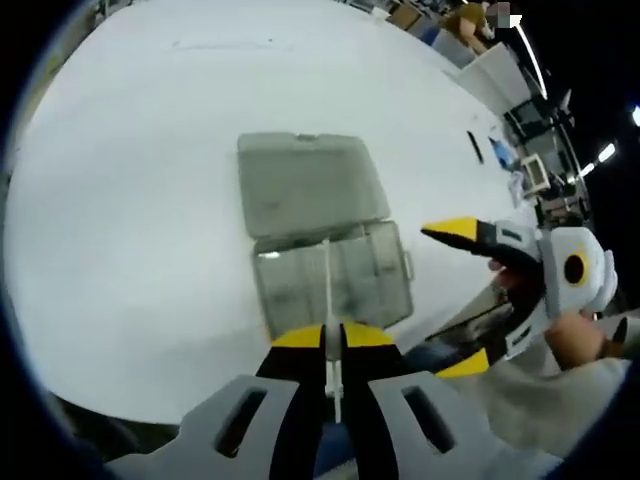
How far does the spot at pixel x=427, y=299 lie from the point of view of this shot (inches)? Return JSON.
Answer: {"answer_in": 12.0}
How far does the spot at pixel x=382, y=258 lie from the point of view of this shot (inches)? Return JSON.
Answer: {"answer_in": 10.7}
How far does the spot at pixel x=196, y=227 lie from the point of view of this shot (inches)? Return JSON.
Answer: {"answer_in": 7.5}
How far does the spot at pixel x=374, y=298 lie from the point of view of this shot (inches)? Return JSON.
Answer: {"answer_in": 10.3}
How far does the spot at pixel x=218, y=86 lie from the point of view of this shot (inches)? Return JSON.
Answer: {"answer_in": 8.9}
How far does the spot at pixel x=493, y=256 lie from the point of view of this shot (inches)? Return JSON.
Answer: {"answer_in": 6.0}
